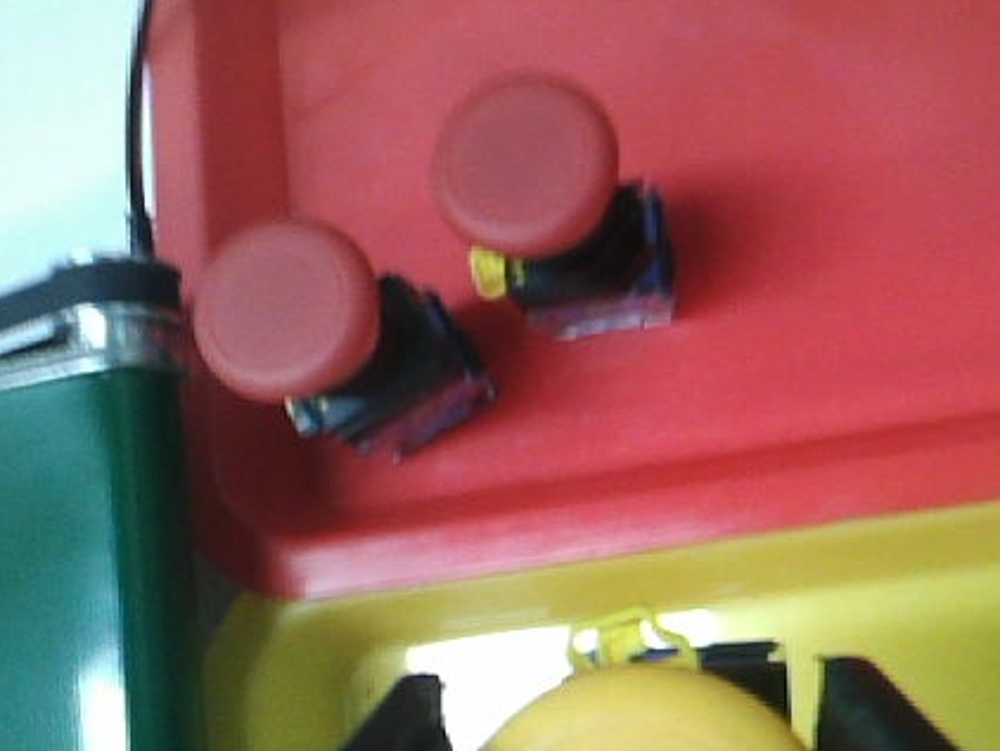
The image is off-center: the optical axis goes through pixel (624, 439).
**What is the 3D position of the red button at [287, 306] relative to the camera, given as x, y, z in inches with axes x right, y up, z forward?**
(-2.6, 1.0, 9.1)

